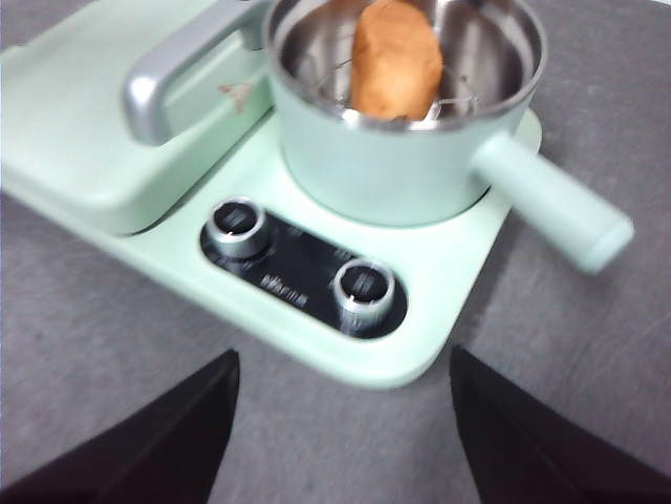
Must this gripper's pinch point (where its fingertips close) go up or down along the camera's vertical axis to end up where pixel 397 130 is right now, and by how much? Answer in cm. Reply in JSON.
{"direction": "up", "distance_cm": 8.8}

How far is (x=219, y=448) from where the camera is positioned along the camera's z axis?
107mm

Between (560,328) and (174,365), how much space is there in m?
0.257

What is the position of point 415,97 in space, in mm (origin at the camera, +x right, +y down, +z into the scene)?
(40, -85, 262)

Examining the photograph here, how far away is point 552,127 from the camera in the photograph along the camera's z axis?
430mm

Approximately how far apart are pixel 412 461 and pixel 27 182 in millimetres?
286

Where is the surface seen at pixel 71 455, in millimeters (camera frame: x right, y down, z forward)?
(-43, 33, 75)

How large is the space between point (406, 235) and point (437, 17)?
138 mm

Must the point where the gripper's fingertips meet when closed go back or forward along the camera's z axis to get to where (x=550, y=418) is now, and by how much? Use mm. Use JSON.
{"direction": "back", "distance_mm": 38}

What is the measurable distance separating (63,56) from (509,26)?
302 millimetres

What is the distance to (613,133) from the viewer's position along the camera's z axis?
426 mm

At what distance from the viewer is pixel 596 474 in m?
0.069

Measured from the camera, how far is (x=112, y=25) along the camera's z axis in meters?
0.358

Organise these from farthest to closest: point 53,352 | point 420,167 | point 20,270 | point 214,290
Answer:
point 20,270, point 53,352, point 214,290, point 420,167

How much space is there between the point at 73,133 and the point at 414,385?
26.3 centimetres

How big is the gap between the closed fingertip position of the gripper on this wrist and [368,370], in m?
0.130

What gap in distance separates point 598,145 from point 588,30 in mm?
179

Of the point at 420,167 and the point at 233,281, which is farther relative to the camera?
the point at 233,281

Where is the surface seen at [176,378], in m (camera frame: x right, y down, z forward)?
(-0.105, 0.081, 0.299)

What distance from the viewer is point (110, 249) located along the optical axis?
0.305 m

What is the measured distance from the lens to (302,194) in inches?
12.25

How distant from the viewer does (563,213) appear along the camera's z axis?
0.227m

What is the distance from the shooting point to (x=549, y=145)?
1.371 ft

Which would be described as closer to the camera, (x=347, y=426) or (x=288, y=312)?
(x=288, y=312)

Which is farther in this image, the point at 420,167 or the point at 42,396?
the point at 42,396

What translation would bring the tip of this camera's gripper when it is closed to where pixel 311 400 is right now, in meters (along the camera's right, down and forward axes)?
(-0.021, 0.063, 0.170)

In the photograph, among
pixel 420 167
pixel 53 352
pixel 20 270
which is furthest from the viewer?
pixel 20 270
